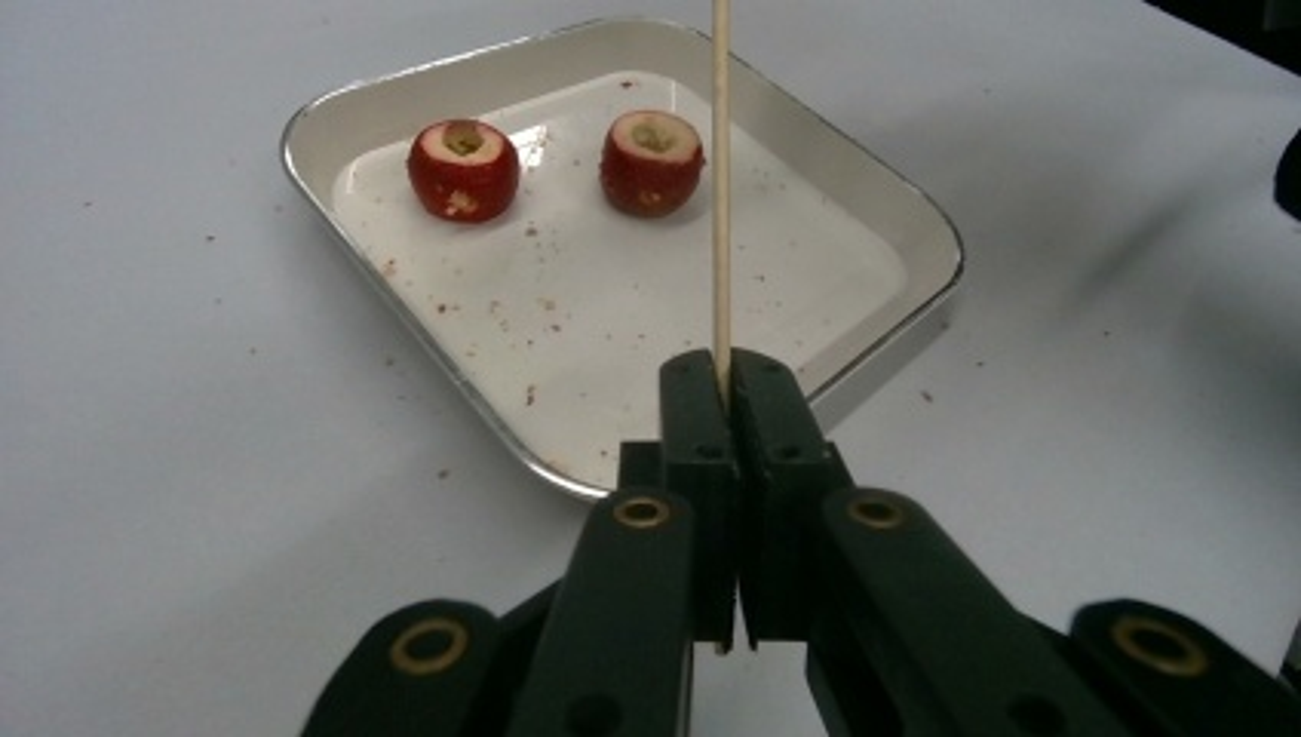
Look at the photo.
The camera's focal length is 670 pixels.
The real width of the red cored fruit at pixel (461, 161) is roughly 2.8 cm.
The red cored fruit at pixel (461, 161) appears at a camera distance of 17.3 cm.
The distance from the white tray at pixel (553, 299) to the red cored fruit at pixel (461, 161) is 4.3 cm.
